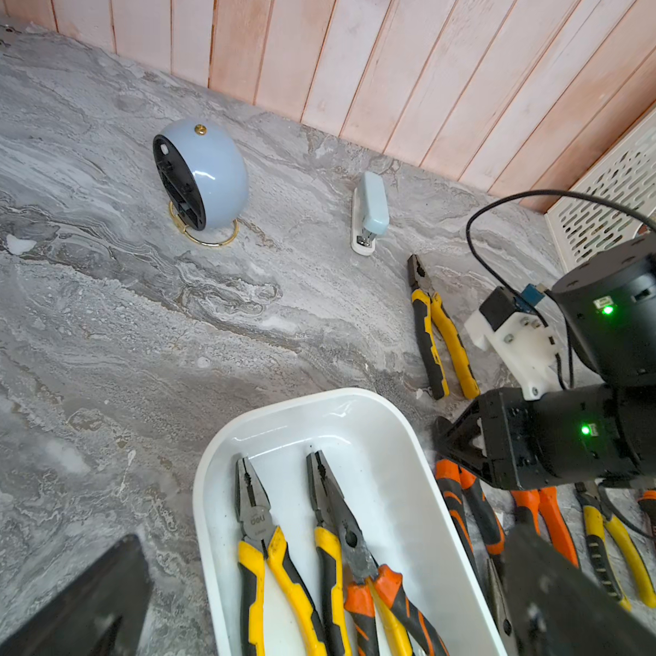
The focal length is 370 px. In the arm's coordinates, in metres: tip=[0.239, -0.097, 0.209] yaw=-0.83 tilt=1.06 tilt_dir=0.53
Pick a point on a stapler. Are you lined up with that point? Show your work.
Stapler: pixel (370, 213)
Spot straight below the gripper: (231, 566)
Error right in the image ≈ 0.106 m
Error up in the image ≈ 0.315 m
Image right, in the arm's axes = (cos(yaw), sin(yaw)) = (cos(-0.83), sin(-0.83)) = (0.675, -0.738)
Image up, in the arm's axes = (-sin(yaw), cos(yaw)) = (0.738, 0.675)
Move = error right × image right + error up × image up = 0.106 × (0.675, -0.738) + 0.315 × (0.738, 0.675) = (0.304, 0.134) m
New position = tip + move = (0.239, -0.097) + (0.304, 0.134) = (0.543, 0.037) m
Distance to move = √(0.304² + 0.134²) = 0.332 m
Lined up (within 0.02 m)? 0.332 ≥ 0.02, so no
